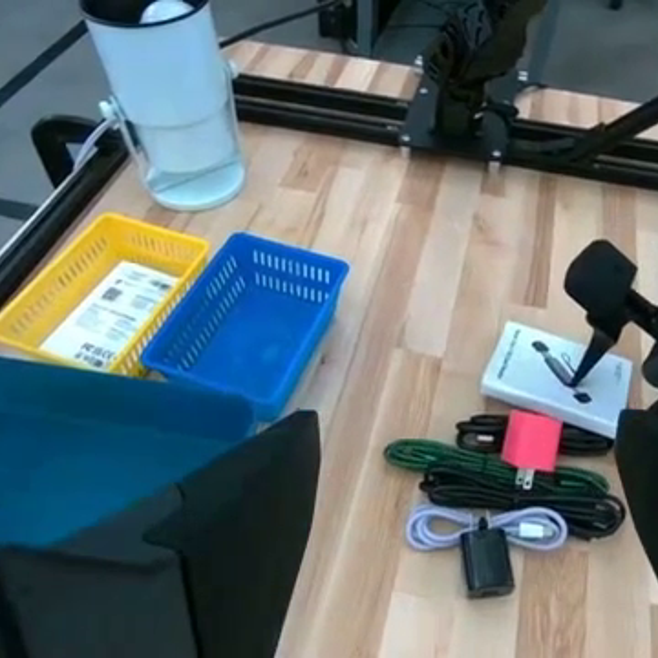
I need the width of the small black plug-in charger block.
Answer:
3.2 cm
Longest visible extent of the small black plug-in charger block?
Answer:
4.9 cm
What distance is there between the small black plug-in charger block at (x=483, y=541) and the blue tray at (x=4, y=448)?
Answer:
36.7 cm
